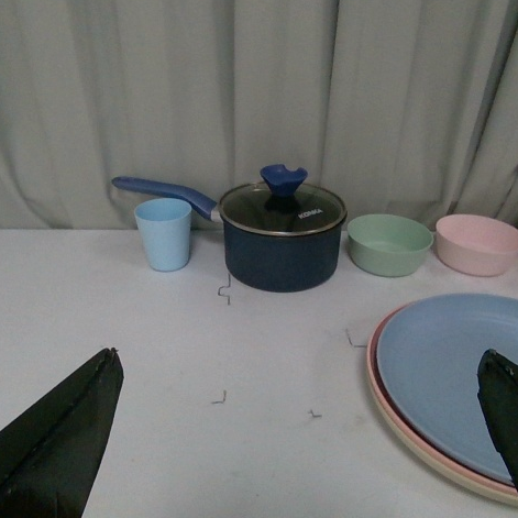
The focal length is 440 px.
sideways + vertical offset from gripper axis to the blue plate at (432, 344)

18.7 cm to the right and 24.3 cm down

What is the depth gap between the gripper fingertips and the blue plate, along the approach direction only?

28.2 cm

